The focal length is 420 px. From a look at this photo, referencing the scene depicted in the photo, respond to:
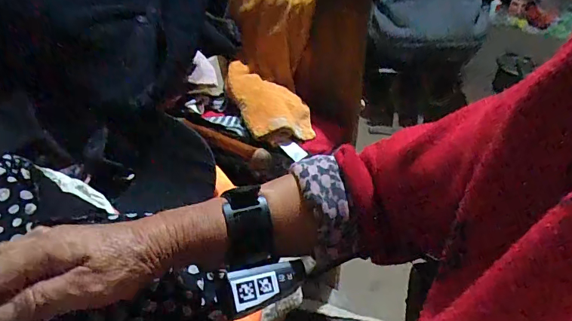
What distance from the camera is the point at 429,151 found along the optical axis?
31.9 centimetres

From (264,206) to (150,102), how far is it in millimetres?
402

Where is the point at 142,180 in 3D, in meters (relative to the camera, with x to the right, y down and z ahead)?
(-0.173, 0.024, 0.511)

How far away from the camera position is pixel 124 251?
286 mm

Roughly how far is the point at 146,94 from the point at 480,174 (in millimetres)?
541

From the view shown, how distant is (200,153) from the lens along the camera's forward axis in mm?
527

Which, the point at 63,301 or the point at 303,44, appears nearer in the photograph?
the point at 63,301

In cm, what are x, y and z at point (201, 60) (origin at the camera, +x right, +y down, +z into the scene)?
(-12.4, -14.7, 62.4)

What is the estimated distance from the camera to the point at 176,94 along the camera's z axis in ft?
2.187

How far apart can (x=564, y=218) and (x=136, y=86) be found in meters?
0.594

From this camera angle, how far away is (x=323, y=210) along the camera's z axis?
340 millimetres

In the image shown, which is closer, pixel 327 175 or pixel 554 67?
pixel 554 67

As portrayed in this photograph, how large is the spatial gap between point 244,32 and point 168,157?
1.011ft

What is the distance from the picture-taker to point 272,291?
329 millimetres

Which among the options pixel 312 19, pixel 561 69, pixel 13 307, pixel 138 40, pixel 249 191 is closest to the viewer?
pixel 561 69

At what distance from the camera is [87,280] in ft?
0.895

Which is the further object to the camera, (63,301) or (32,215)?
(32,215)

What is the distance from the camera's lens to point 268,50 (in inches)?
29.90

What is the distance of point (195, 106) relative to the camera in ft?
2.229

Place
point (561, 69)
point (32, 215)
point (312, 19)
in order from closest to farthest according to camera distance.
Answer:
1. point (561, 69)
2. point (32, 215)
3. point (312, 19)

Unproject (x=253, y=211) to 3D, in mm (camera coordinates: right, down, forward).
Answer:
(-26, 40, 333)

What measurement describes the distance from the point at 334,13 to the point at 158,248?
0.582 metres

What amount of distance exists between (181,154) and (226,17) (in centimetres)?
28.3
